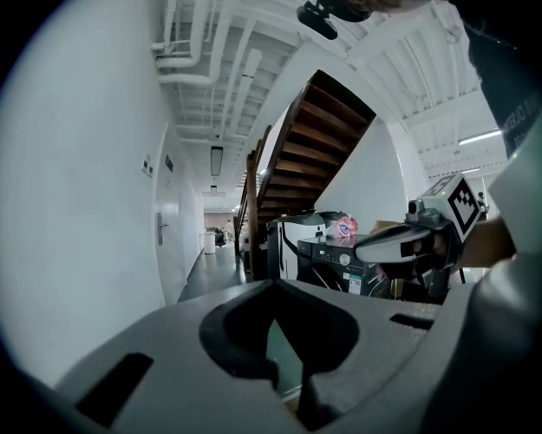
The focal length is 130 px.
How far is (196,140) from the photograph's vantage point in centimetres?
170.4

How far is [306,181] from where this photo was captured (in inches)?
89.75

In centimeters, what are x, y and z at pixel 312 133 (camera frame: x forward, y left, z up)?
(152.2, -54.9, 111.0)

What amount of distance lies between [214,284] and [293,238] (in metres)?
1.665

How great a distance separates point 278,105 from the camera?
50.65 inches

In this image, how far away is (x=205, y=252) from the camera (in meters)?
4.493

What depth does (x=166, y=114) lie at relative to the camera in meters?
0.976

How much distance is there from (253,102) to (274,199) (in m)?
1.589

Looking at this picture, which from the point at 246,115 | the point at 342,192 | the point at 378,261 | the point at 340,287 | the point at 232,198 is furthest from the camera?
the point at 232,198

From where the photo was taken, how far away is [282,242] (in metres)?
1.489

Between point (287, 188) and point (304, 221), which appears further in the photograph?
point (287, 188)

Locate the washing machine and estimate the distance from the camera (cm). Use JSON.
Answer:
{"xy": [335, 256], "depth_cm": 72.2}

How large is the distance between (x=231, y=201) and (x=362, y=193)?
3814 mm

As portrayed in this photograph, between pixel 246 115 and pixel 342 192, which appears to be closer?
pixel 246 115

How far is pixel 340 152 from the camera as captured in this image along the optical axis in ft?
6.235

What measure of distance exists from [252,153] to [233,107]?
1078 mm

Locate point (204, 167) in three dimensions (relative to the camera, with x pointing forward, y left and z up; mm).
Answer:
(3062, 1721, 1265)

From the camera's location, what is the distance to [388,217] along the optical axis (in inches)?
59.22
